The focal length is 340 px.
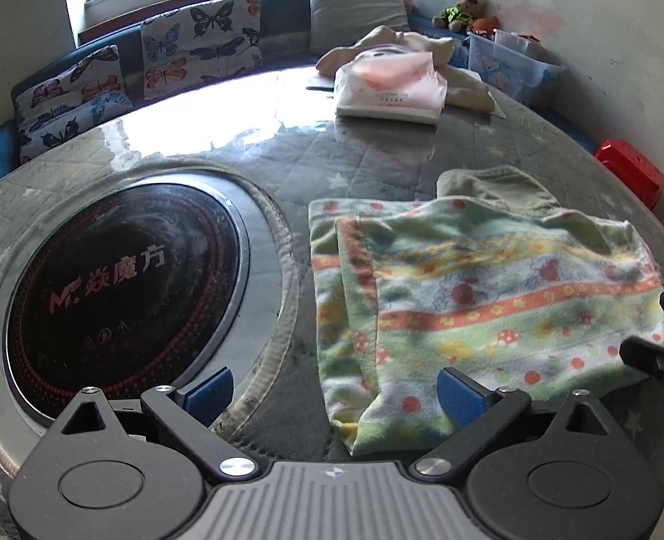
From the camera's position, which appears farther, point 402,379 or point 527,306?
point 527,306

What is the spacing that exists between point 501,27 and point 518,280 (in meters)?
1.869

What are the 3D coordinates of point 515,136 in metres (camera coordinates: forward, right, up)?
(0.362, 0.234, 0.175)

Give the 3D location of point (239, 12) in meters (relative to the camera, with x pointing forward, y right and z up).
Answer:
(1.257, -0.456, 1.280)

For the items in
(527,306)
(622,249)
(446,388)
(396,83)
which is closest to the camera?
(446,388)

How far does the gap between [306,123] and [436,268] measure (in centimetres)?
24.2

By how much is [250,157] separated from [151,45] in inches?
60.22

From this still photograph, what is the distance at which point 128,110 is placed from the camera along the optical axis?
119.3 cm

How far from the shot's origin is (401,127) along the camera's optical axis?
349 millimetres

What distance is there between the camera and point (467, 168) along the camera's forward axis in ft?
0.994

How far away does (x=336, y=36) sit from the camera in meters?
1.470

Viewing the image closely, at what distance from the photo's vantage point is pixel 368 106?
0.340m

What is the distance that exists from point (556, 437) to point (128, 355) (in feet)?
0.718

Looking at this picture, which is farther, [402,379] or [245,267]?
[245,267]

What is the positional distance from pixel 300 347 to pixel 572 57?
1732 mm

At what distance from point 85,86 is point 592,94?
2326mm

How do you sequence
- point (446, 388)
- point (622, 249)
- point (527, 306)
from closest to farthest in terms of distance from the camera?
point (446, 388) < point (527, 306) < point (622, 249)

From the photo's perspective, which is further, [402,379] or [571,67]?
[571,67]

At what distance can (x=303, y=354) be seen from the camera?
7.11 inches

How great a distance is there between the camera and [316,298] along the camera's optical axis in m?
0.192

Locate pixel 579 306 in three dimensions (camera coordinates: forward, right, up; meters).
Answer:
(0.168, 0.155, -0.021)

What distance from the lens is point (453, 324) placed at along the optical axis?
0.174 meters

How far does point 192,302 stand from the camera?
205mm
